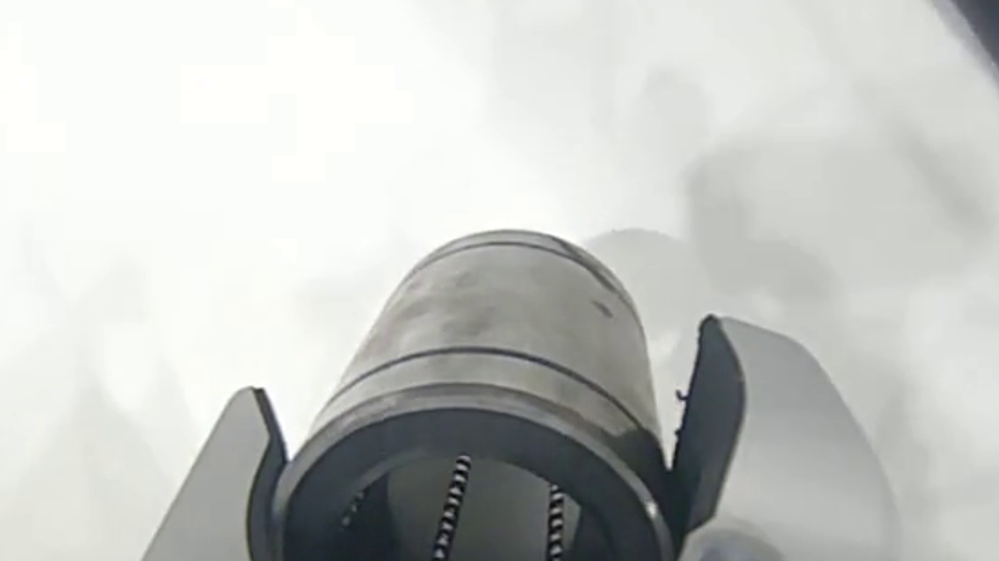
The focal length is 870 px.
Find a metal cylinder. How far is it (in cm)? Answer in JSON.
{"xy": [476, 538], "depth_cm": 11.9}
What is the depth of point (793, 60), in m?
0.214
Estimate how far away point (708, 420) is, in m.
0.104
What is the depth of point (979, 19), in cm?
72.7
